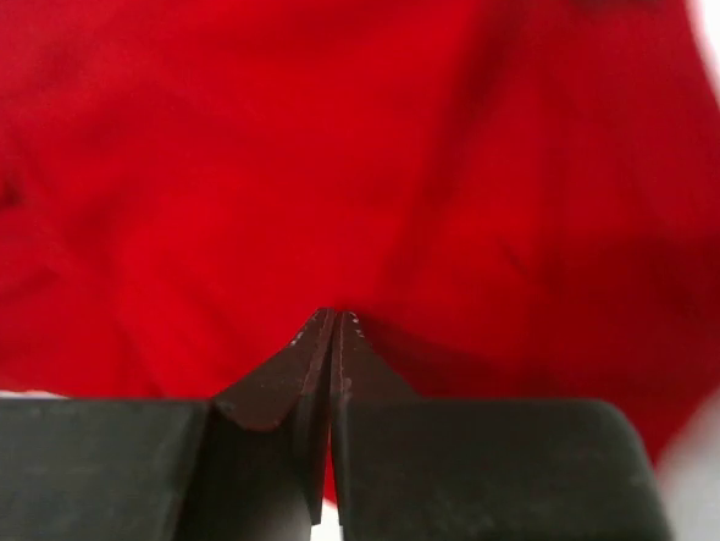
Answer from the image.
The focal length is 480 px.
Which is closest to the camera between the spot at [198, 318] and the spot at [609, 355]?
The spot at [609, 355].
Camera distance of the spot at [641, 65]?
109 mm.
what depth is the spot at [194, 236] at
180 mm.
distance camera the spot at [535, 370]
129 mm.
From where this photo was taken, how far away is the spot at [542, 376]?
129 mm.
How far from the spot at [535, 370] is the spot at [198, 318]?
123 mm.
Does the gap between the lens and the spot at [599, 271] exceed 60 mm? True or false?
True.
